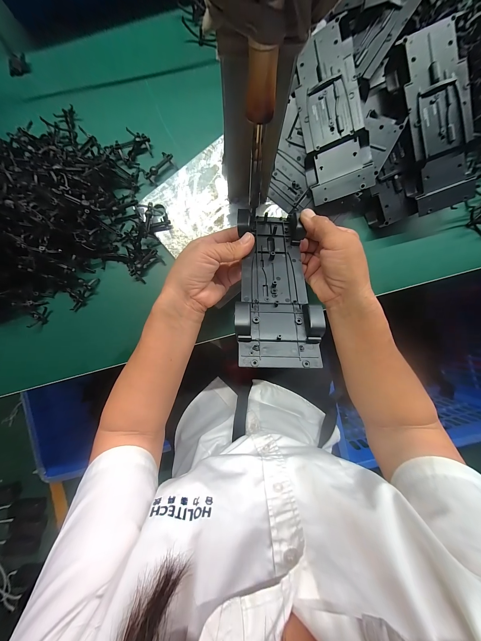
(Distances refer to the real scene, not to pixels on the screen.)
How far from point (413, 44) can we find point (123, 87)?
0.40m

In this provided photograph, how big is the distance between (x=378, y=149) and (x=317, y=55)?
13.8 centimetres

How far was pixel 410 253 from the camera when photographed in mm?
329

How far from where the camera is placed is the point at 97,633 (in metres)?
0.13

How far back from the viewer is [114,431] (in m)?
0.26

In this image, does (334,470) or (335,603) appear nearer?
(335,603)

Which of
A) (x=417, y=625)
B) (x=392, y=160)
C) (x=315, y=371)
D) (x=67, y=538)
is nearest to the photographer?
(x=417, y=625)

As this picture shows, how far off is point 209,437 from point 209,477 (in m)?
0.18

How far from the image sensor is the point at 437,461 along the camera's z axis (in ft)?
0.71

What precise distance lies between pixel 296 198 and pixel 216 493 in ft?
1.24

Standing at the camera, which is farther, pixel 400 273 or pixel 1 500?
pixel 1 500

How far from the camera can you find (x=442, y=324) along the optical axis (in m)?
0.85

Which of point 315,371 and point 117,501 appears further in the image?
point 315,371

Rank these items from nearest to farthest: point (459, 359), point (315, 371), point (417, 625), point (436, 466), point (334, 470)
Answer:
point (417, 625), point (436, 466), point (334, 470), point (315, 371), point (459, 359)

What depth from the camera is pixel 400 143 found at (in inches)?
11.27

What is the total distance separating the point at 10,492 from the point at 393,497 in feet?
5.52

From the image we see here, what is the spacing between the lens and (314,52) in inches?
10.48

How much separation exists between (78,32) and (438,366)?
4.673 feet

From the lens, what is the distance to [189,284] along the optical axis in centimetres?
23.0

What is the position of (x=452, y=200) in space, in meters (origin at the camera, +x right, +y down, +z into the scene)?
(0.281, -0.159, 0.285)

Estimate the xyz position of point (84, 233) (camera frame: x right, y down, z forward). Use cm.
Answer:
(-21.4, -12.0, 29.5)

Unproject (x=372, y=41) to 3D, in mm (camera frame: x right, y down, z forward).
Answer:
(158, -336, 259)

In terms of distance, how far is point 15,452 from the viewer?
107.1 cm
